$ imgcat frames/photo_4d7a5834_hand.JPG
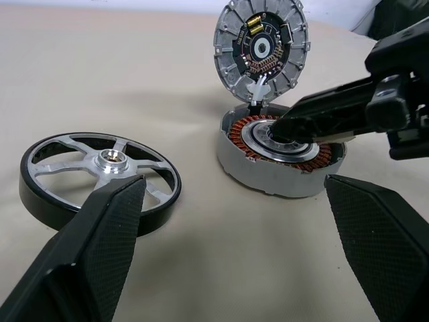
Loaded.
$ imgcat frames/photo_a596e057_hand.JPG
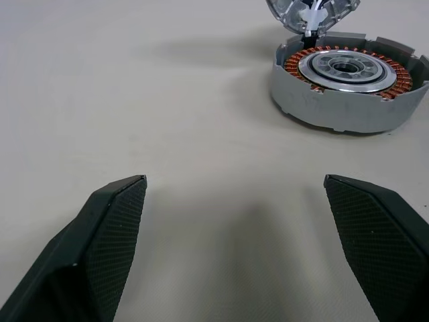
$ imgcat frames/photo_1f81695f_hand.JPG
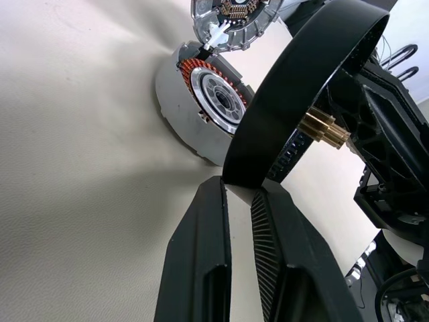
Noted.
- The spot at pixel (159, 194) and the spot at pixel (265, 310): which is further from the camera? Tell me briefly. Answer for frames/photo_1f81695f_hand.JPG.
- My answer is the spot at pixel (159, 194).
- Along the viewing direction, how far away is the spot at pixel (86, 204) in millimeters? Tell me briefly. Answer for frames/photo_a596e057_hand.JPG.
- Looks like 72 millimetres.
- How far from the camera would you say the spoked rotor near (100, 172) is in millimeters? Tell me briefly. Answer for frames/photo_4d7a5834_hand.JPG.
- Somewhere near 140 millimetres.
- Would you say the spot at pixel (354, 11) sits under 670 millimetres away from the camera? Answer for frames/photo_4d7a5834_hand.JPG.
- nope
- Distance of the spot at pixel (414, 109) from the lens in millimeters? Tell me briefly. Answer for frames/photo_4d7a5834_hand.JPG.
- Roughly 120 millimetres.
